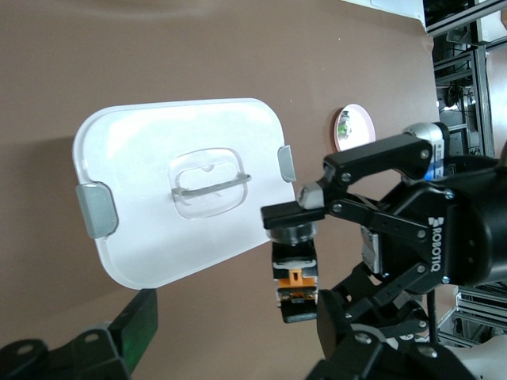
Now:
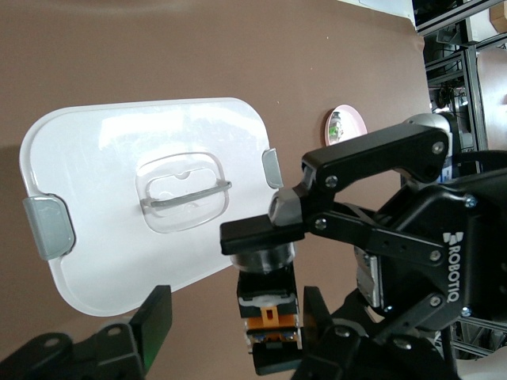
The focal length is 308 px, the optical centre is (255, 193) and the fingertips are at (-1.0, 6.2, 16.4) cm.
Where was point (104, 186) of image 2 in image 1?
[142, 176]
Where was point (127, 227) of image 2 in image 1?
[160, 213]
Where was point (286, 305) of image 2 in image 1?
[308, 269]
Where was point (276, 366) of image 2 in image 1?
[299, 316]
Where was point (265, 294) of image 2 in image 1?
[293, 260]
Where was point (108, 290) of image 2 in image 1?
[145, 266]
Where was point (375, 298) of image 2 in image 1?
[375, 266]
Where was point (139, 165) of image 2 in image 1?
[171, 158]
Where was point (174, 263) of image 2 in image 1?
[201, 245]
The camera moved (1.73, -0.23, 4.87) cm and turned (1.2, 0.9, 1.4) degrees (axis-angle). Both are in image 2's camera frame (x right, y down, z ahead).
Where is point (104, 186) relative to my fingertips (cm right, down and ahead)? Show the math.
Same point in image 1: (142, 176)
Lens distortion: small
Corrected for the turn = (142, 176) rotated by (-1.2, -0.9, -1.4) degrees = (136, 185)
Parallax in x = 136 − 104 = 32 px
Pixels from centre = 136 − 255 = -119 px
Depth = (focal length × move right − pixels from centre × move ahead) ÷ parallax = (308 × 1.73 − (-119) × 4.87) ÷ 32 = (532.84 − (-579.53)) ÷ 32 = 1112.37 ÷ 32 = 34.8 cm
Right of the camera ≈ -17.2 cm
Down from the camera ≈ -0.8 cm
Offset = (right, down, depth) − fingertips = (-17.2, -0.8, 34.8) − (-1.0, 6.2, 16.4) = (-16.2, -7.0, 18.4) cm
Would closing now pinch that exact spot? no
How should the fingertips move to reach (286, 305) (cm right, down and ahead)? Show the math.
Same point in image 1: (308, 269)
Lens distortion: small
Corrected for the turn = (308, 269) rotated by (-1.2, -0.9, -1.4) degrees = (305, 274)
Parallax in y = 274 − 305 = -31 px
Pixels from centre = 274 − 193 = 81 px
Depth = (focal length × move down − pixels from centre × move ahead) ÷ parallax = (308 × (-0.23) − 81 × 4.87) ÷ (-31) = (-70.84 − 394.47) ÷ (-31) = -465.31 ÷ (-31) = 15.0 cm
Right of the camera = (x − centre x) × depth ÷ focal length = (286 − 255) × 15.0 ÷ 308 = 1.5 cm
Down from the camera = (y − centre y) × depth ÷ focal length = (305 − 193) × 15.0 ÷ 308 = 5.5 cm
Offset = (right, down, depth) − fingertips = (1.5, 5.5, 15.0) − (-1.0, 6.2, 16.4) = (2.5, -0.7, -1.4) cm
Would closing now pinch that exact spot? maybe
